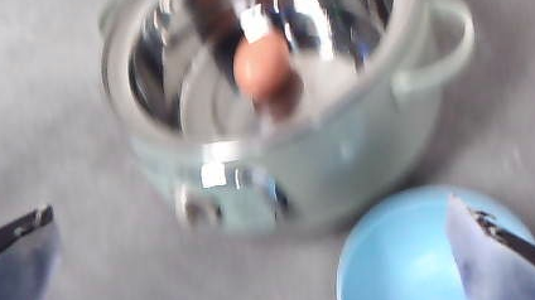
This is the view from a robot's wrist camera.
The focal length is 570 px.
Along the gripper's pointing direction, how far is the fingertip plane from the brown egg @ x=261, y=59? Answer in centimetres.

30.9 centimetres

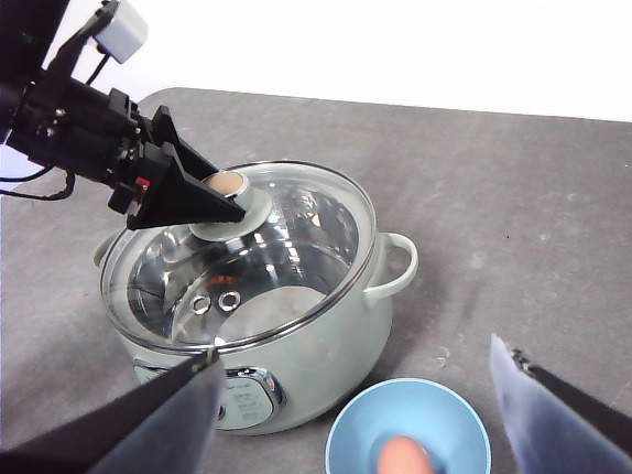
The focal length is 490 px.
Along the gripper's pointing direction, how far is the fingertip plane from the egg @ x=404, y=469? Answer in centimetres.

17.3 centimetres

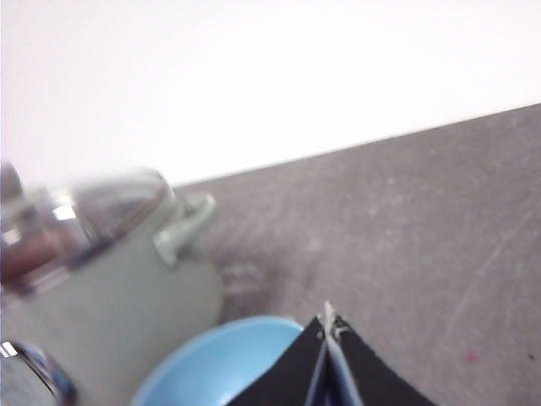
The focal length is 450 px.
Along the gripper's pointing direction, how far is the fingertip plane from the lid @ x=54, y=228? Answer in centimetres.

29.5 centimetres

